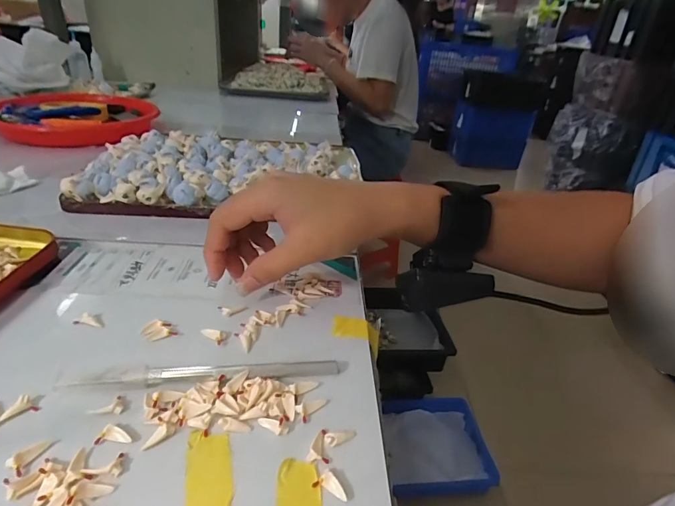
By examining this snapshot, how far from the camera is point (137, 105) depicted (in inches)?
26.28

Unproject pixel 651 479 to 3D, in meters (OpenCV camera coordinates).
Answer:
(0.782, 0.563, 1.000)

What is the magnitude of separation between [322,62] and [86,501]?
1266mm

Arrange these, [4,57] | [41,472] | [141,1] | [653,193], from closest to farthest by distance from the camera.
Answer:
[41,472], [653,193], [4,57], [141,1]

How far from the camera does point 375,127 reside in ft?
4.314

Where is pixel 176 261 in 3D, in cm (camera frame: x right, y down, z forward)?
(-13.1, 0.7, 33.6)

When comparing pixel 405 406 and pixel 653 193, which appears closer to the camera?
pixel 653 193

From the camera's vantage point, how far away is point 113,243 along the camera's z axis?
346 millimetres

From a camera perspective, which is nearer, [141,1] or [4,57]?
[4,57]

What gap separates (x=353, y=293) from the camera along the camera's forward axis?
31.6cm

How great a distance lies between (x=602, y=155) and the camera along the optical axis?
1.630 meters

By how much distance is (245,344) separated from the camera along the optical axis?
25.7 cm

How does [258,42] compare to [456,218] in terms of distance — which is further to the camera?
[258,42]

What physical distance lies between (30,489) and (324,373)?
142 mm

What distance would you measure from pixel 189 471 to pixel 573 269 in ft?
0.953

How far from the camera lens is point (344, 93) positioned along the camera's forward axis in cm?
130.9

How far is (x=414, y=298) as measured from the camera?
29.8 cm

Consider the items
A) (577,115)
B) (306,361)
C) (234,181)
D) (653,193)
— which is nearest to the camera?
(306,361)

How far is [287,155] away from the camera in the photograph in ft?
1.678

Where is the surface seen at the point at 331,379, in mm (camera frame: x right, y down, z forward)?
(-3, 75, 241)

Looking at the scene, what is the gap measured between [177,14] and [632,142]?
1.648m

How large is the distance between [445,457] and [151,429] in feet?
3.108

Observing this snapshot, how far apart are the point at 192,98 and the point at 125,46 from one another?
0.358 metres
